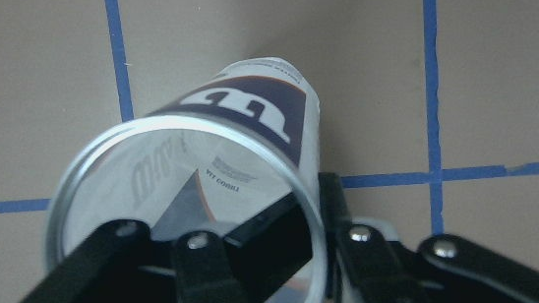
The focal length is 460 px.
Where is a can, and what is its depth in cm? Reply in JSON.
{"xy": [196, 165], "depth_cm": 19.0}
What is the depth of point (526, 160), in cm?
36.4
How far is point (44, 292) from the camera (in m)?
0.09
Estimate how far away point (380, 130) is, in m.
0.36
